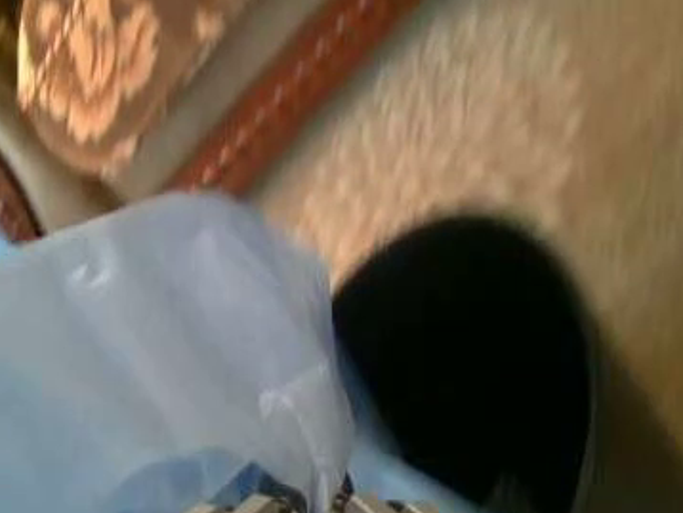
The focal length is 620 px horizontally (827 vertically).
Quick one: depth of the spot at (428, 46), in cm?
94.6 cm.
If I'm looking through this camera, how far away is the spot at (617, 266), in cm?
61.1 cm.
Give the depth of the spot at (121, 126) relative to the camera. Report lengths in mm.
829 mm.
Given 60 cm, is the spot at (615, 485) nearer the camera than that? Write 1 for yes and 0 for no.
1
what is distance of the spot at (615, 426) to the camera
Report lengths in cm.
28.1 cm.
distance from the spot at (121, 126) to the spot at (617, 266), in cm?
61.4 cm.
